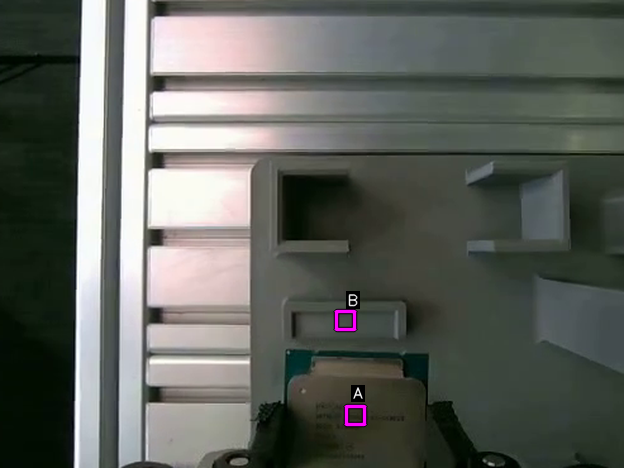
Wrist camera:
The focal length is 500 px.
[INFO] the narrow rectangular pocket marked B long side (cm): 5.7
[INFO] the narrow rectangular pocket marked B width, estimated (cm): 1.8
